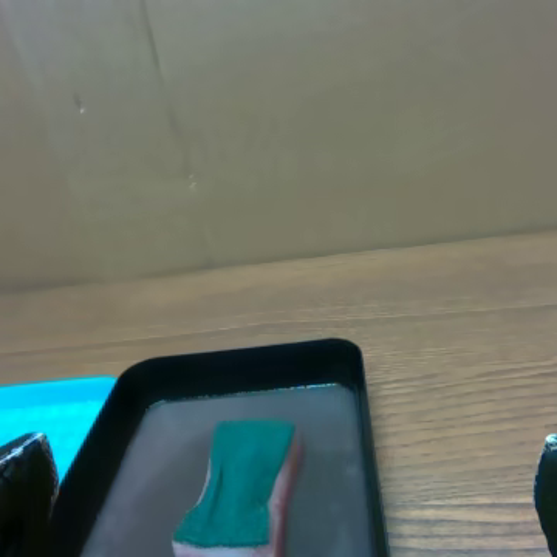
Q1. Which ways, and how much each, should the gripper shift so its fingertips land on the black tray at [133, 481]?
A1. left 4.3 in; down 7.8 in; forward 7.1 in

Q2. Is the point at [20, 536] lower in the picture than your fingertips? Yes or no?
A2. yes

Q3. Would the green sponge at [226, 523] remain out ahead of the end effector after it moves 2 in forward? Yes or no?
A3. yes

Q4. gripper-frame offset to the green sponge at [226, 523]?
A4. left 1.4 in; down 6.2 in; forward 4.5 in

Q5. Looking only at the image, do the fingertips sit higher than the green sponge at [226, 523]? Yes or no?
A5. yes

